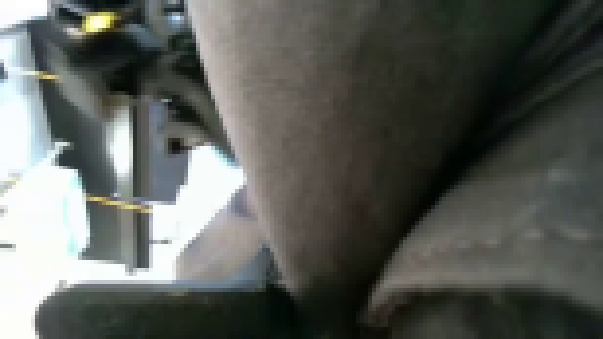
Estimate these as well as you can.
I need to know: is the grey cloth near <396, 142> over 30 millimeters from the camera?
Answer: Yes.
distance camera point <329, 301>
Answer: 67 millimeters.
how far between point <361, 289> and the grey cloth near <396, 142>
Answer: 34 millimeters.
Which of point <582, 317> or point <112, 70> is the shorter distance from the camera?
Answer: Point <582, 317>.
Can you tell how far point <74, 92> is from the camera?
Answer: 233 millimeters.
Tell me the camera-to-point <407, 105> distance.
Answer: 55 millimeters.
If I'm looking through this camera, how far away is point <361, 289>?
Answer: 67 millimeters.
